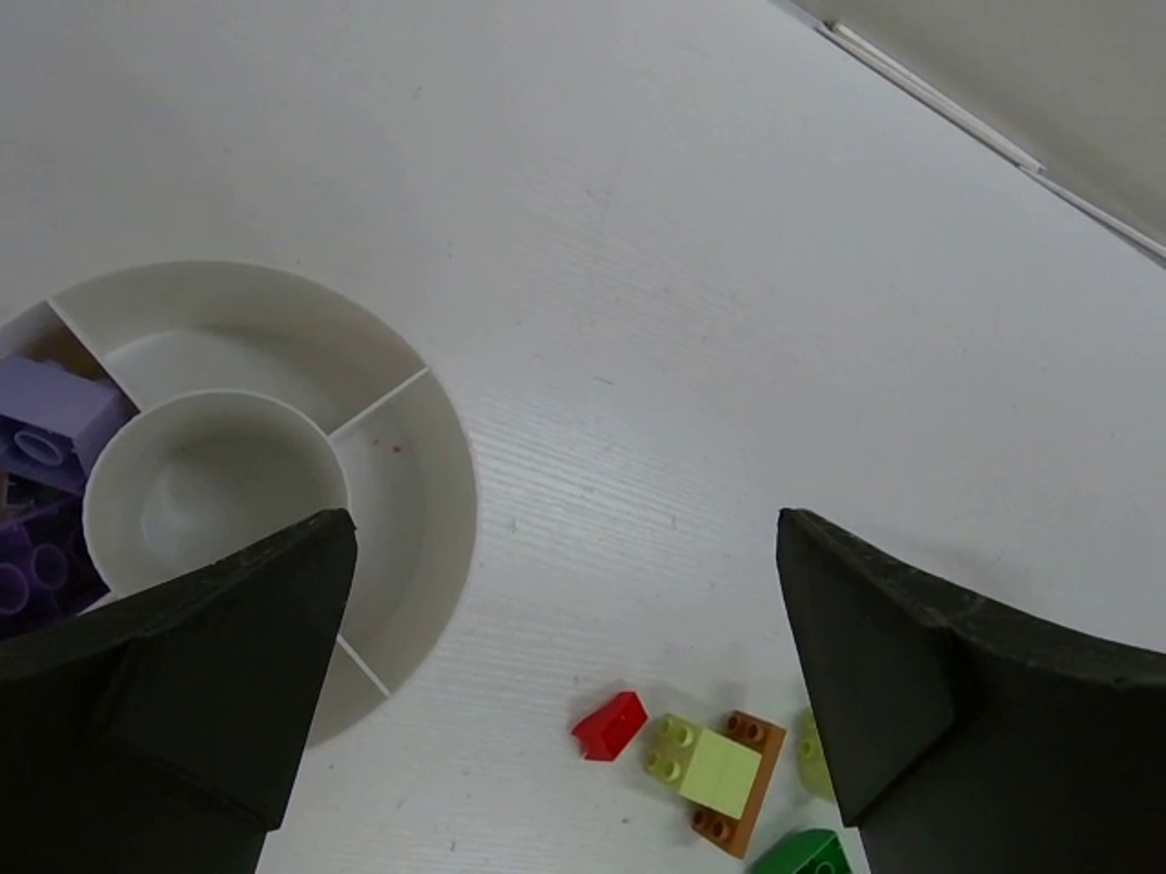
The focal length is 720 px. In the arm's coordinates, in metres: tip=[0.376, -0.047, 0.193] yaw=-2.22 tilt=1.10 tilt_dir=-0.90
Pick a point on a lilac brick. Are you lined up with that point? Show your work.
Lilac brick: pixel (59, 417)
Spot straight below the gripper: (439, 540)
Gap right in the image ≈ -0.108 m
Gap up in the image ≈ 0.032 m
Image right, in the arm's axes = (cos(yaw), sin(yaw)) = (cos(-2.22), sin(-2.22)) = (-0.605, -0.797)
Image up, in the arm's axes = (-sin(yaw), cos(yaw)) = (0.797, -0.605)
Move = gap right × image right + gap up × image up = -0.108 × (-0.605, -0.797) + 0.032 × (0.797, -0.605) = (0.091, 0.067) m
New position = tip + move = (0.376, -0.047) + (0.091, 0.067) = (0.467, 0.020) m
Length of the move = √(0.091² + 0.067²) = 0.113 m
Lined up (within 0.02 m)? 0.113 ≥ 0.02, so no
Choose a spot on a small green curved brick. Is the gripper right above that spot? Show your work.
Small green curved brick: pixel (695, 760)
Spot straight below the gripper: (439, 540)
Gap right in the image ≈ 0.132 m
Gap up in the image ≈ -0.099 m
Image right, in the arm's axes = (cos(yaw), sin(yaw)) = (cos(-2.22), sin(-2.22)) = (-0.605, -0.797)
Image up, in the arm's axes = (-sin(yaw), cos(yaw)) = (0.797, -0.605)
Move = gap right × image right + gap up × image up = 0.132 × (-0.605, -0.797) + (-0.099) × (0.797, -0.605) = (-0.159, -0.045) m
New position = tip + move = (0.376, -0.047) + (-0.159, -0.045) = (0.217, -0.092) m
Length of the move = √((-0.159)² + (-0.045)²) = 0.165 m
Lined up (within 0.02 m)? 0.165 ≥ 0.02, so no
